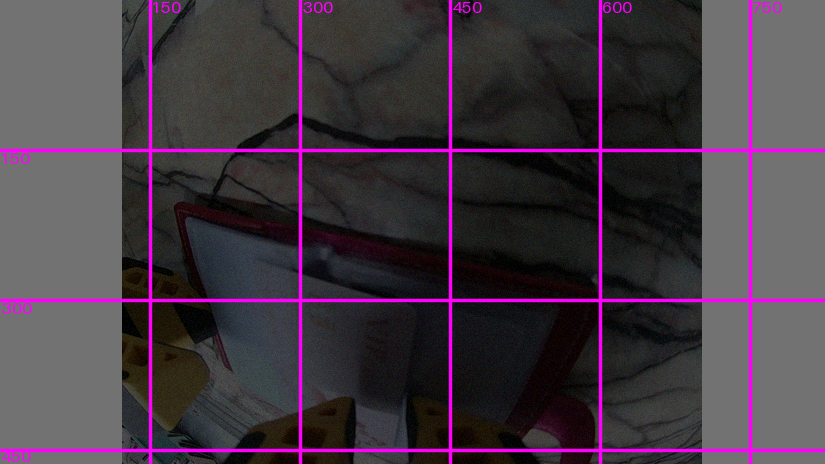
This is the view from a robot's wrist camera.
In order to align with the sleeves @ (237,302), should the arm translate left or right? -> left
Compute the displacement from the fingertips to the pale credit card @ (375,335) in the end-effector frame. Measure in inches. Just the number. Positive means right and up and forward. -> (-0.2, +0.9, +0.1)
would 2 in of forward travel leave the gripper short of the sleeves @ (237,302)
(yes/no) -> no
